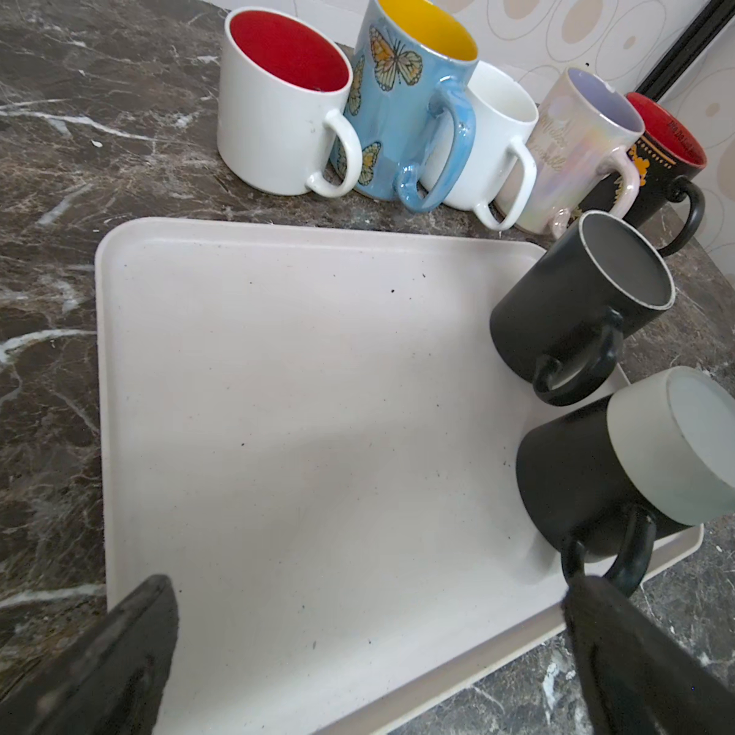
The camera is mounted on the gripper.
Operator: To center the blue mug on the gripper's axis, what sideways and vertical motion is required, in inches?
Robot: right: 1.2 / up: 5.3
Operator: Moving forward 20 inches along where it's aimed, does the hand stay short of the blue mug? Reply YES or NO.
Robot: NO
